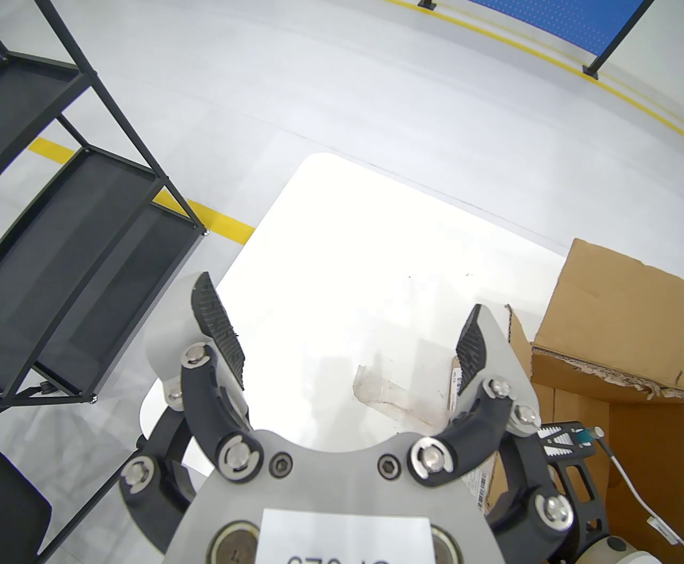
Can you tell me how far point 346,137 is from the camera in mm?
1389

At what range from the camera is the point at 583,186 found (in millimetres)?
1388

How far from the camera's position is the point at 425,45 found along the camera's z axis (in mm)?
1727

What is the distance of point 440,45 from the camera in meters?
1.737

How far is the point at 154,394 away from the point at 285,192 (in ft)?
1.340

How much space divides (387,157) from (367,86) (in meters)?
0.578

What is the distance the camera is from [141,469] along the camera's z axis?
66 mm

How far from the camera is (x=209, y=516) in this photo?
2.06 inches

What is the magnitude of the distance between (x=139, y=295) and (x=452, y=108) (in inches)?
77.35

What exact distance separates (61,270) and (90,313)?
313 millimetres

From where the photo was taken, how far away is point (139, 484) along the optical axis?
6.3 cm

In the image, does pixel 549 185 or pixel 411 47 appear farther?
pixel 411 47

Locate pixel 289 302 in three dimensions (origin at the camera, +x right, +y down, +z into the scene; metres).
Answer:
(-0.072, 0.024, 0.427)

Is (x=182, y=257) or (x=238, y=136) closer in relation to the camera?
(x=182, y=257)

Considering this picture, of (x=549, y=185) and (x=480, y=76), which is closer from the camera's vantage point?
(x=549, y=185)

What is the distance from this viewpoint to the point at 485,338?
0.100 m

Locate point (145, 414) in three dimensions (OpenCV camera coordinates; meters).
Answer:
(-0.272, 0.184, 0.357)
